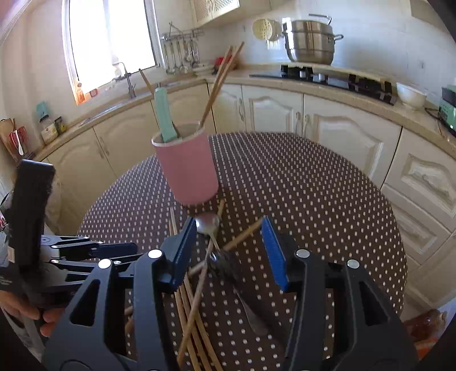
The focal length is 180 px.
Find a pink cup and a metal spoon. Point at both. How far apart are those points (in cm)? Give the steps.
Pink cup: at (185, 160), depth: about 22.8 cm
Metal spoon: at (222, 266), depth: about 17.7 cm
Offset across the image: about 13.1 cm
Depth offset = 22.8 - 17.7 = 5.1 cm
Straight-line distance = sqrt(offset across the image^2 + depth offset^2) = sqrt(13.1^2 + 5.1^2) = 14.1 cm
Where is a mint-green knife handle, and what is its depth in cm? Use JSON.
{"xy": [162, 104], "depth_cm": 24.7}
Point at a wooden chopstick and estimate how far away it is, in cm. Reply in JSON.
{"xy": [257, 224], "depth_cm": 22.4}
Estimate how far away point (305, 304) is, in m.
0.047
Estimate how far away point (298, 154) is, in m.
0.346
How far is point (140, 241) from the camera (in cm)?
22.8
